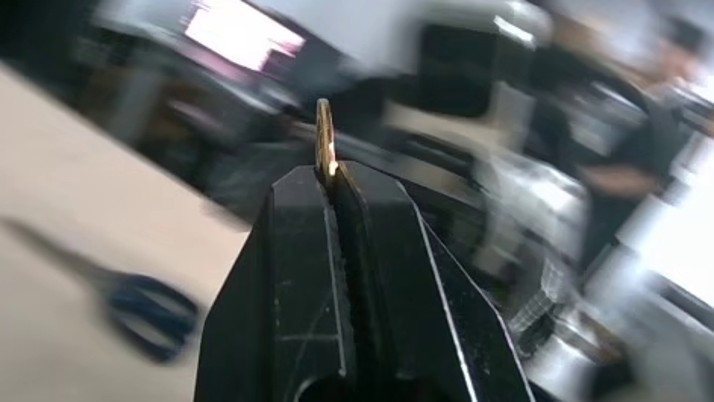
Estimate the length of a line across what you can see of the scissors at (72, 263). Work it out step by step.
Real size ≈ 15.9 cm
Opposite edges: (7, 219), (188, 340)
Size in the image = √((188 - 7)² + (340 - 219)²) = 218 px
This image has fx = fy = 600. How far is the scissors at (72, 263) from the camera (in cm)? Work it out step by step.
Depth = focal length · real size / size in the image = 600 · 15.9 / 218 = 43.8 cm
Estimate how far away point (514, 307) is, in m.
0.202
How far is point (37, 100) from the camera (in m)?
0.704
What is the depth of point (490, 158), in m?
0.215
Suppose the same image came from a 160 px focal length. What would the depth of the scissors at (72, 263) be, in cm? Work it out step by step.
Depth = focal length · real size / size in the image = 160 · 15.9 / 218 = 11.7 cm
